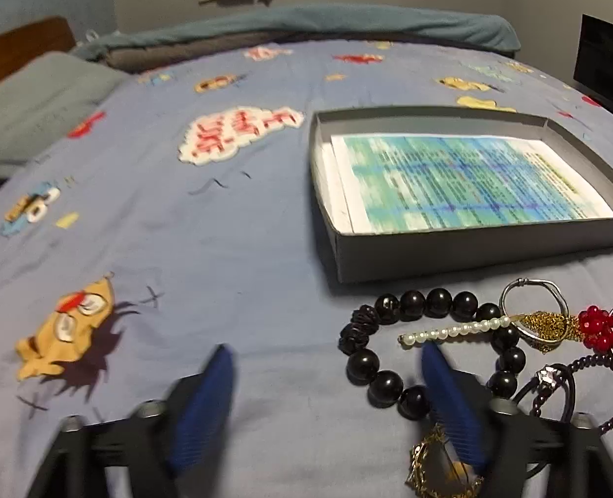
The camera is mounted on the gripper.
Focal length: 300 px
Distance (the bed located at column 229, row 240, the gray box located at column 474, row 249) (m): 0.157
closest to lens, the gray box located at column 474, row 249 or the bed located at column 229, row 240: gray box
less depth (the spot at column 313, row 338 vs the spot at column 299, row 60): spot at column 313, row 338
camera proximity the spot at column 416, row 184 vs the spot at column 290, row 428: spot at column 290, row 428
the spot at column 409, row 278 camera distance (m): 0.165
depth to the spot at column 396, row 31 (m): 0.872
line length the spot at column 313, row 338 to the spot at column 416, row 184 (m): 0.153
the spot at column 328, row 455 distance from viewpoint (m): 0.101
